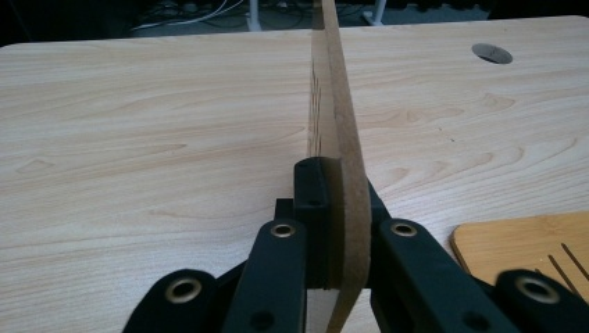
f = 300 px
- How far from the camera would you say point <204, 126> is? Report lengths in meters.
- 0.249 m.
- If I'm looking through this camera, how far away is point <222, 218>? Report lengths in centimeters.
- 19.6 cm.
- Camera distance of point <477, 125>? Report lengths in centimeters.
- 27.9 cm.
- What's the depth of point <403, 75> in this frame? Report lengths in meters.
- 0.323 m.
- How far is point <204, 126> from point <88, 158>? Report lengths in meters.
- 0.087 m.
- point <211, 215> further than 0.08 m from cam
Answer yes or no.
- Yes.
